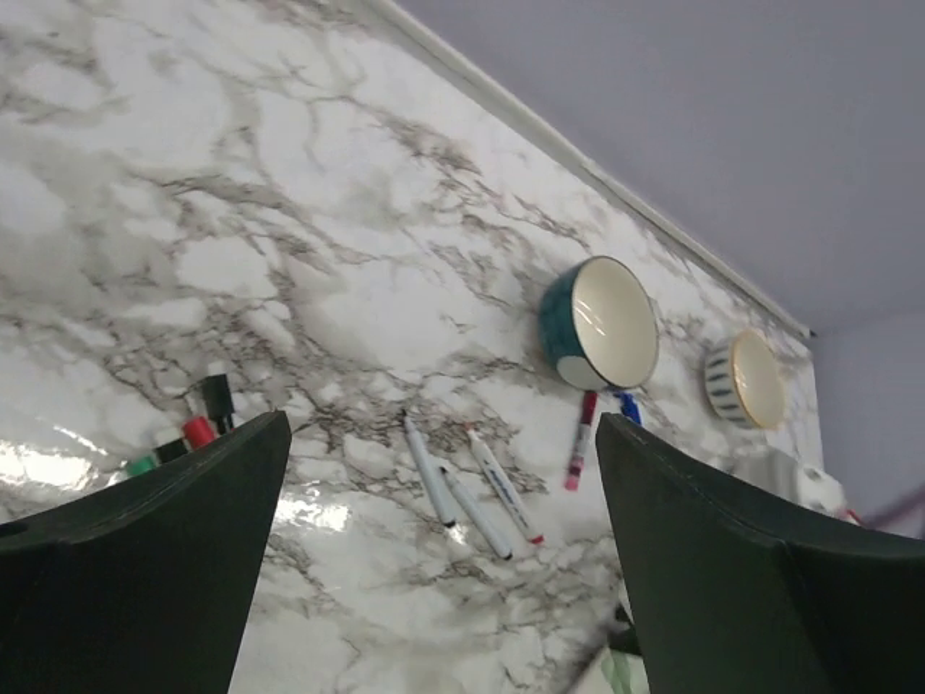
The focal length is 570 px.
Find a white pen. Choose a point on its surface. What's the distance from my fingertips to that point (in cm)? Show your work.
Where the fingertips would meet: pixel (442, 425), depth ~ 14.9 cm
White pen: pixel (483, 454), depth ~ 42.0 cm
Ahead = object depth - fingertip depth = 42.0 - 14.9 = 27.1 cm
Right of the fingertips ~ 1.9 cm
Down from the fingertips ~ 5.6 cm
Distance = sqrt(ahead**2 + right**2 + down**2) = sqrt(27.1**2 + 1.9**2 + 5.6**2) = 27.7 cm
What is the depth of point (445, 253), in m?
0.45
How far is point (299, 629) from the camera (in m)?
0.32
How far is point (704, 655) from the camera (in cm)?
8.4
